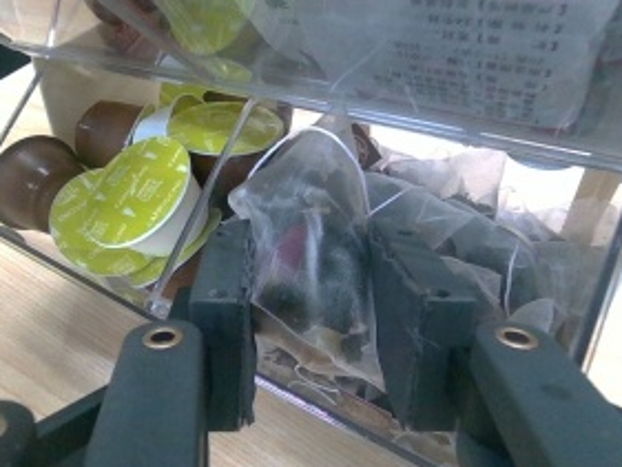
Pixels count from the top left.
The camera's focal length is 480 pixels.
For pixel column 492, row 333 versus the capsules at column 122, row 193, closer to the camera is pixel column 492, row 333.
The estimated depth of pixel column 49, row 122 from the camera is 10 inches.
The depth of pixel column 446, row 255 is 7 inches.
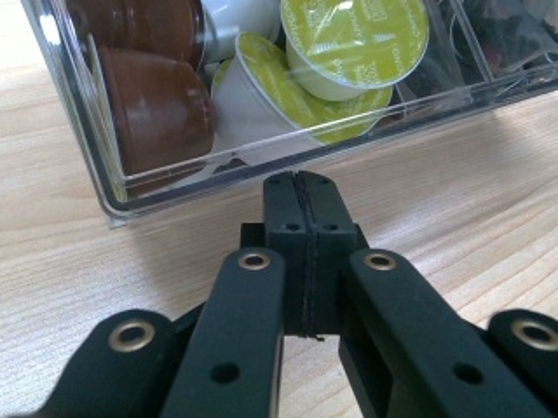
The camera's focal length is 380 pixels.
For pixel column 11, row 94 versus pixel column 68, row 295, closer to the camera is pixel column 68, row 295.
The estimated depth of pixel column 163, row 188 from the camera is 4 inches.
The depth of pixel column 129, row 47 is 5 inches.
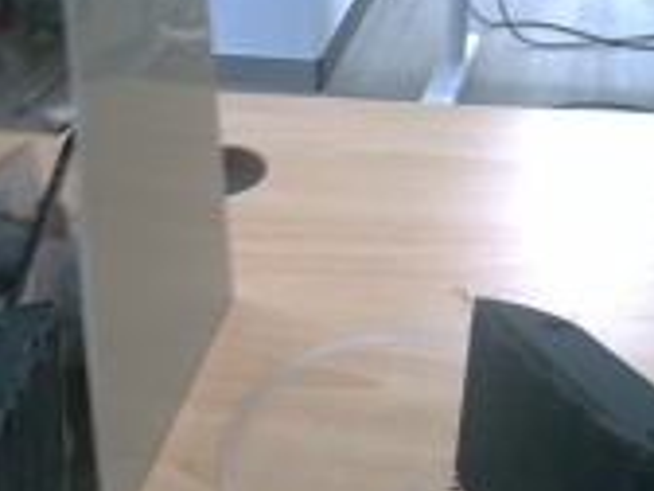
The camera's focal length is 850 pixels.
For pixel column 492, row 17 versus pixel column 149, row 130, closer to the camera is pixel column 149, row 130.
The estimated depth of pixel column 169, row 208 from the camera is 10 inches.
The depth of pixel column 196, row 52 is 11 inches.
